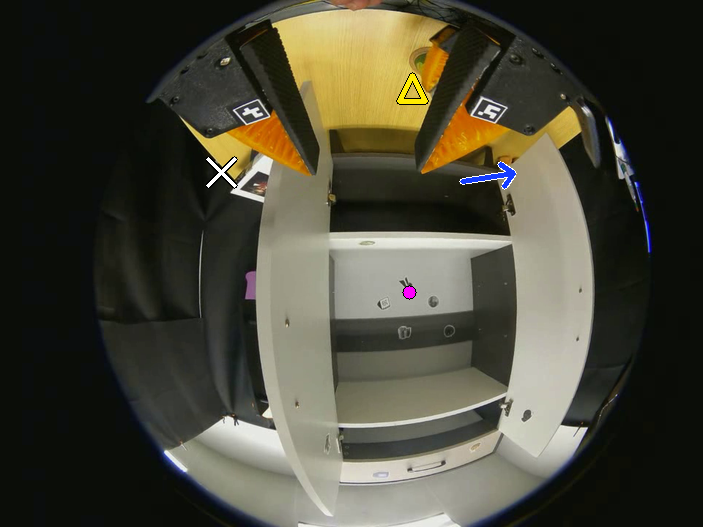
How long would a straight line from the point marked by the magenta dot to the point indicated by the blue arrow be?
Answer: around 0.522 m
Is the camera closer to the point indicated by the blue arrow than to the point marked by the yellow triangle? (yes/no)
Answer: no
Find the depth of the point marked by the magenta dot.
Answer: around 0.692 m
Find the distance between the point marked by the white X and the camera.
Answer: around 1.139 m
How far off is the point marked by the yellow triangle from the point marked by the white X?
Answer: around 1.311 m
